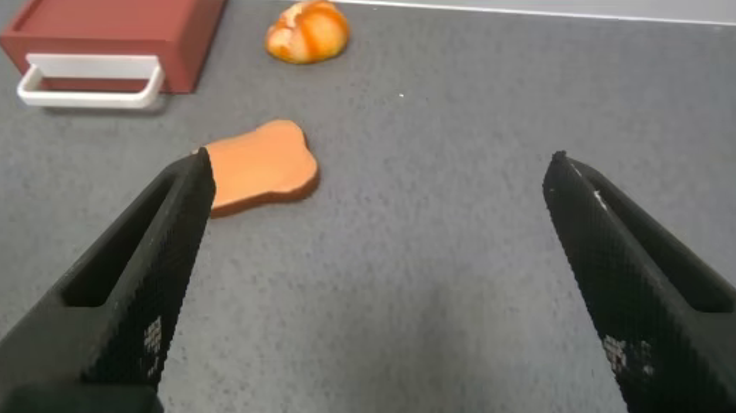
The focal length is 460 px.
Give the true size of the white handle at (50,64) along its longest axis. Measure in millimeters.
157mm.
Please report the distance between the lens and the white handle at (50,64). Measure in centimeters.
51.2cm.
